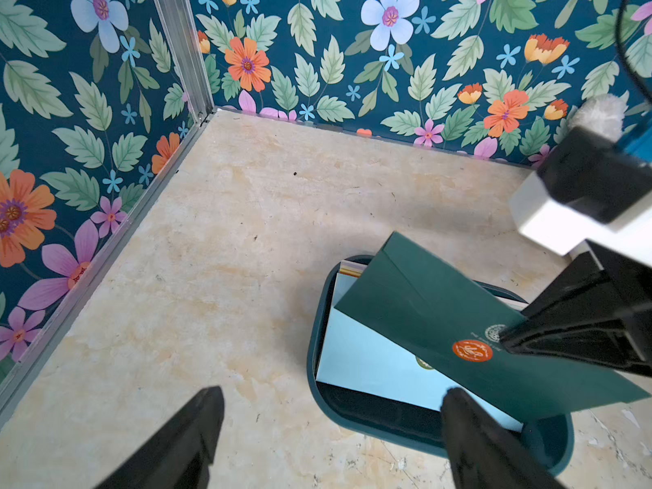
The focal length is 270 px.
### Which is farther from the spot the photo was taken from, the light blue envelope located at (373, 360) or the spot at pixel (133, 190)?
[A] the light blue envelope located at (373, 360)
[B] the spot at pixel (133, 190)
B

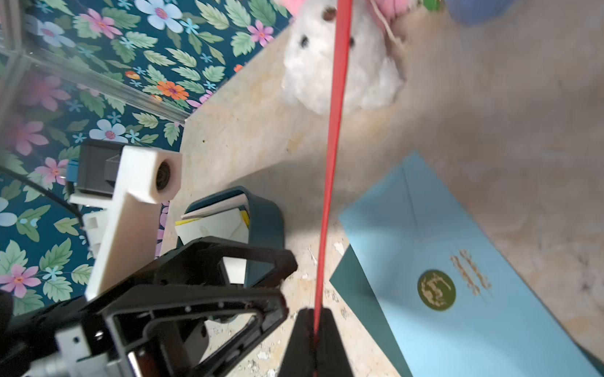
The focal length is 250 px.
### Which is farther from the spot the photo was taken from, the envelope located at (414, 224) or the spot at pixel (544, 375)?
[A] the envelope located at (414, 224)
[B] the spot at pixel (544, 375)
A

